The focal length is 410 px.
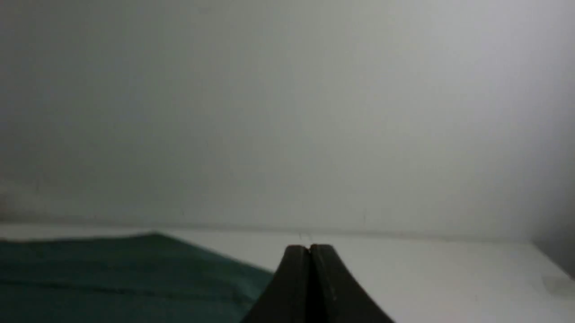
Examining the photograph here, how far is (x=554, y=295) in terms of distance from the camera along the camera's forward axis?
642 millimetres

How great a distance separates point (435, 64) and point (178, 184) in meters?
0.489

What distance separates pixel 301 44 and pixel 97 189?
0.452 m

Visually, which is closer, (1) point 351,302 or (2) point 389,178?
(1) point 351,302

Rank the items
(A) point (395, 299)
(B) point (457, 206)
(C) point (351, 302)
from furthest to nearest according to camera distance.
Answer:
(B) point (457, 206) → (A) point (395, 299) → (C) point (351, 302)

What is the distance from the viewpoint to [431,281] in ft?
2.163

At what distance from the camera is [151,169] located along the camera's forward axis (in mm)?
734

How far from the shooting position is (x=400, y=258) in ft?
2.366

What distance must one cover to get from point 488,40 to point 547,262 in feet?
1.373

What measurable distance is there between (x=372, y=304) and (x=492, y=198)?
764 millimetres

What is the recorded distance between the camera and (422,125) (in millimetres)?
697

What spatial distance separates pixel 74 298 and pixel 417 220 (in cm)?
58.5

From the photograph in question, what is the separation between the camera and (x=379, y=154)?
720 mm

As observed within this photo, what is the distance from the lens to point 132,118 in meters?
0.695

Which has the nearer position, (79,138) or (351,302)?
(351,302)

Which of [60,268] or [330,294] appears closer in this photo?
[330,294]

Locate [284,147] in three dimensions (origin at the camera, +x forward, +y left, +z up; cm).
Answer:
(71.6, 2.1, 3.7)

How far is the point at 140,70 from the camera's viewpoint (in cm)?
66.3

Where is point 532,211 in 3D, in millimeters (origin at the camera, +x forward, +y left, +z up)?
(778, -450, -81)

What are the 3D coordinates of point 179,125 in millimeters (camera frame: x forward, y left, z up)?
(700, 200, 75)

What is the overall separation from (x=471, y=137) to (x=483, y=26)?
18.2 centimetres

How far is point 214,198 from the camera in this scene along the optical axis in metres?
0.761

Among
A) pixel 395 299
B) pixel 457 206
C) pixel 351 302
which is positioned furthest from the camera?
pixel 457 206
